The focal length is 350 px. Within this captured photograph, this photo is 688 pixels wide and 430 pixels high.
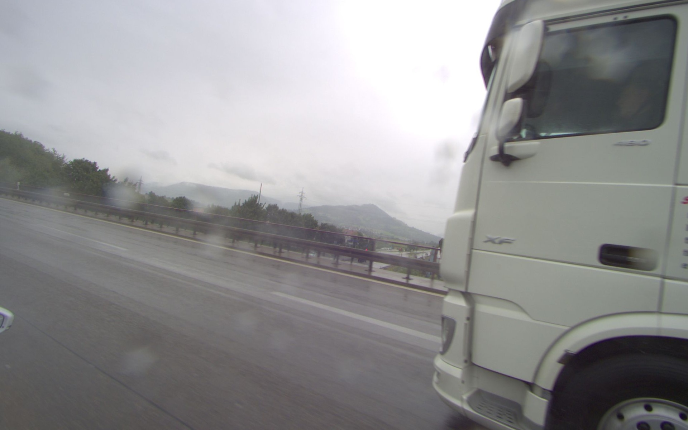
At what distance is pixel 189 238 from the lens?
50.2ft

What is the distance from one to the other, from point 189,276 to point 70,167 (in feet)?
216

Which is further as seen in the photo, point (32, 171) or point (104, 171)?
point (104, 171)

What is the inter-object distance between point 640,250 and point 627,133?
64cm

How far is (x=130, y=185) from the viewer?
172 ft

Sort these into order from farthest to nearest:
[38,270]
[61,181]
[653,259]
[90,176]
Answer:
[61,181], [90,176], [38,270], [653,259]

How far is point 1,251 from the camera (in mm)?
7597

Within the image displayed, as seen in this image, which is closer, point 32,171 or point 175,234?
point 175,234

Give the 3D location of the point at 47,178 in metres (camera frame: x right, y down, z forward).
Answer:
(-38.94, -5.84, 46.12)

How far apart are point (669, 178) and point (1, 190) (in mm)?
24805

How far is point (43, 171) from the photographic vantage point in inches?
1839

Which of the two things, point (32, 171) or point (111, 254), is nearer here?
point (111, 254)

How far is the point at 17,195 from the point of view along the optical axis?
26767mm

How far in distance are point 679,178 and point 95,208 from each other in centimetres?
2516

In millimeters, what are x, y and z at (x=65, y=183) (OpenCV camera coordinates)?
(-44648, -6266, 56241)

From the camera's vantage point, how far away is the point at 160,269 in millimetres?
7878

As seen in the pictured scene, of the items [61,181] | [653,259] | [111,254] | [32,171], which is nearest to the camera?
[653,259]

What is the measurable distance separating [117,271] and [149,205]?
14429mm

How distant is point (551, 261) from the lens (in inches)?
87.7

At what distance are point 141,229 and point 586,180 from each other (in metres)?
18.3

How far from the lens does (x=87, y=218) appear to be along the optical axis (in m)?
19.0

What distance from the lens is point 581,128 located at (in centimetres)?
220

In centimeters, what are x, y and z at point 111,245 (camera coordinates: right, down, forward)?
(-692, 59, 1045)
